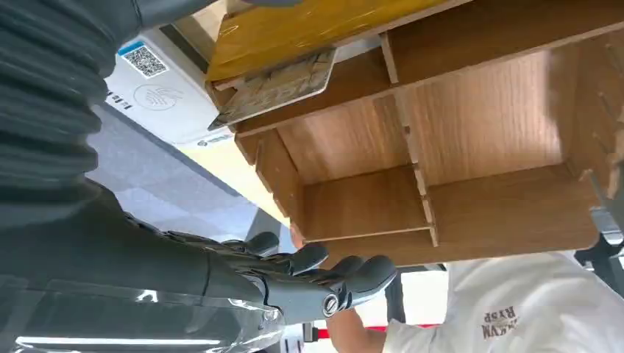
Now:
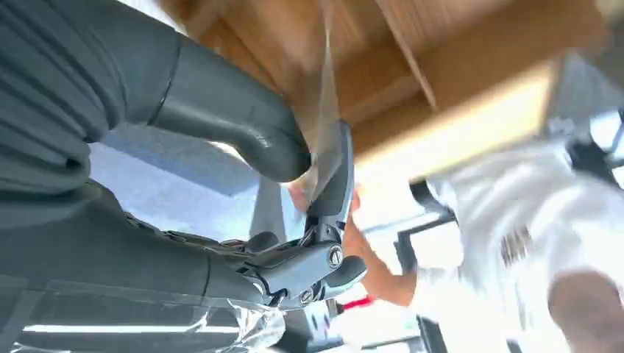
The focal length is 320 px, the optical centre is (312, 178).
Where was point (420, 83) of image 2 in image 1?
[427, 228]
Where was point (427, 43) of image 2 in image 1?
[445, 180]
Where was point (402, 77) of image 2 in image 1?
[412, 213]
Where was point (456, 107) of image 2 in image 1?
[457, 252]
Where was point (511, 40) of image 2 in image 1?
[522, 203]
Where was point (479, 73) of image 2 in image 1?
[485, 226]
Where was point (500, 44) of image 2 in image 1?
[511, 203]
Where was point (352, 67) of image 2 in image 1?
[370, 183]
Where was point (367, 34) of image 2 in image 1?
[390, 161]
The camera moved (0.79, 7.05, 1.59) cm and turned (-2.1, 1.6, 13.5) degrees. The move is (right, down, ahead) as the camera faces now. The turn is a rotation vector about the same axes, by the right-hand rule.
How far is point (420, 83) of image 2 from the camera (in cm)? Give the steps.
Match in image 1: (427, 228)
Lens distortion: small
With the camera's turn undone = (427, 228) rotated by (2.1, -1.6, -13.5) degrees = (424, 189)
Disparity in y = 189 - 83 = 106 px
Pixels from centre = 189 - 178 = 11 px
Depth = (focal length * move down - pixels from centre * move ahead) / disparity = (320 * 7.05 - 11 * 1.59) / 106 = (2256 - 17.49) / 106 = 2238.51 / 106 = 21.1 cm
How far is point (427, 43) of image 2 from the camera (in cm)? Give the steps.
Match in image 1: (445, 180)
Lens distortion: small
With the camera's turn undone = (445, 180) rotated by (2.1, -1.6, -13.5) degrees = (430, 139)
Disparity in y = 139 - 43 = 96 px
Pixels from centre = 139 - 178 = -39 px
Depth = (focal length * move down - pixels from centre * move ahead) / disparity = (320 * 7.05 - (-39) * 1.59) / 96 = (2256 - (-62.01)) / 96 = 2318.01 / 96 = 24.1 cm
